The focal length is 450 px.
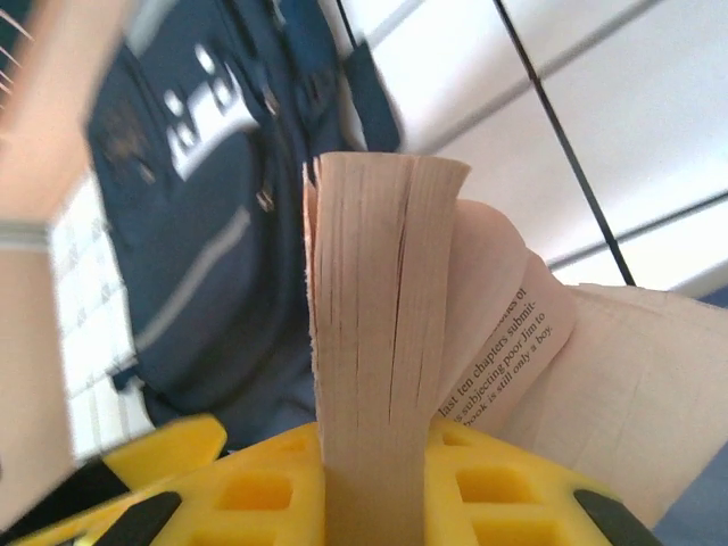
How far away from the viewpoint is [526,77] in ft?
0.826

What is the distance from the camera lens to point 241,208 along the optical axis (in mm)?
316

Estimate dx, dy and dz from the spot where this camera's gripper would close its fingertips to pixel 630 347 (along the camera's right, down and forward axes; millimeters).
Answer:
(59, -18, 9)

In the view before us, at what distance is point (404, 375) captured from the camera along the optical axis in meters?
0.070

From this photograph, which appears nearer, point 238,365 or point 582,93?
point 582,93

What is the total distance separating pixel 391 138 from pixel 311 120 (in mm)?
58

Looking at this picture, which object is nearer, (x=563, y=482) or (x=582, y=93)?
(x=563, y=482)

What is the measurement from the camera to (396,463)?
0.072m

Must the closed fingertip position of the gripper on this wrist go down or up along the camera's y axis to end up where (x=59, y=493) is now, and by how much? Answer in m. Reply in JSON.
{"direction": "down", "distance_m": 0.067}

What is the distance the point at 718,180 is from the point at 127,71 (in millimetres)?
491

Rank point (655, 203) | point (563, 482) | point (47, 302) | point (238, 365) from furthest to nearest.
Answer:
1. point (47, 302)
2. point (238, 365)
3. point (655, 203)
4. point (563, 482)

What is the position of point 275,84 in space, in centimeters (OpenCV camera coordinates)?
(-6.4, -14.1, 32.6)

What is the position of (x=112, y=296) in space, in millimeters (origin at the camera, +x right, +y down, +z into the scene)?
(-343, 25, 609)

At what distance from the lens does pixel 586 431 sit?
0.100 meters

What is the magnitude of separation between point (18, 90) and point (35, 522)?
0.565 m

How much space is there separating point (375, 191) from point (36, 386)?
898mm

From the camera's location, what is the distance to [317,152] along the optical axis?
1.003 ft

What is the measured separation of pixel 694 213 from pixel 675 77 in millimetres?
64

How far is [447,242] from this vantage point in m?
0.070

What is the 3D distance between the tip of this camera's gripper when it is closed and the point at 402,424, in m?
0.025

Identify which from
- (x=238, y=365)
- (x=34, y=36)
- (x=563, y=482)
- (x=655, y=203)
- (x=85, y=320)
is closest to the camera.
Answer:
(x=563, y=482)

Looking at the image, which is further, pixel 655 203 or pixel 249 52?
pixel 249 52

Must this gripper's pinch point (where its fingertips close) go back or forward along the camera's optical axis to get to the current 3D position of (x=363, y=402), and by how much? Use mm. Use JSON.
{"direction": "back", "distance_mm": 23}

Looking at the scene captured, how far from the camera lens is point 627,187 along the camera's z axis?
0.719 feet

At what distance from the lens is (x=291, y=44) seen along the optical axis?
321 mm

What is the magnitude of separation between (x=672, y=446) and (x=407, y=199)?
0.262 ft

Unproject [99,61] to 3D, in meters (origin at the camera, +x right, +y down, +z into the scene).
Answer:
(-0.320, -0.261, 0.538)
